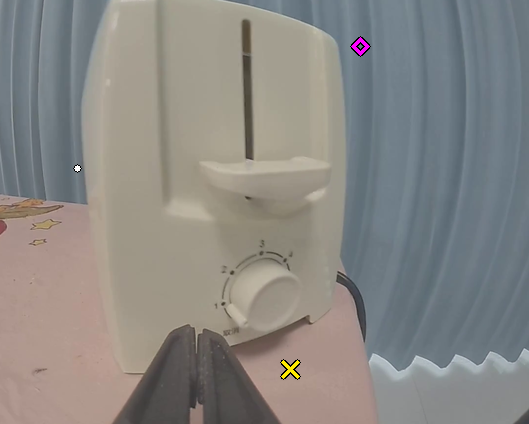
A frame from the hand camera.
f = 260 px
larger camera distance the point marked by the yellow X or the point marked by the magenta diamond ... the point marked by the magenta diamond
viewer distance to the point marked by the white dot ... 87cm
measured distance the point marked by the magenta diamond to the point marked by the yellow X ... 83cm
